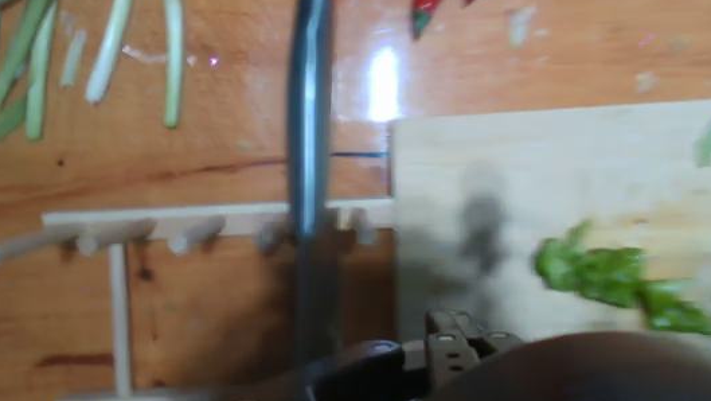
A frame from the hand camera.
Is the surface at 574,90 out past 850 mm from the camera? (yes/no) No
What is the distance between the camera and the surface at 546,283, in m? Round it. About 0.37 m
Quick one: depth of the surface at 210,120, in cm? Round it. About 38 cm
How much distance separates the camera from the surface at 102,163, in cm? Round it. About 38 cm
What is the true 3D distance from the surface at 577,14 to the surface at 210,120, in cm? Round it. About 24 cm
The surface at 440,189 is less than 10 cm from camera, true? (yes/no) No
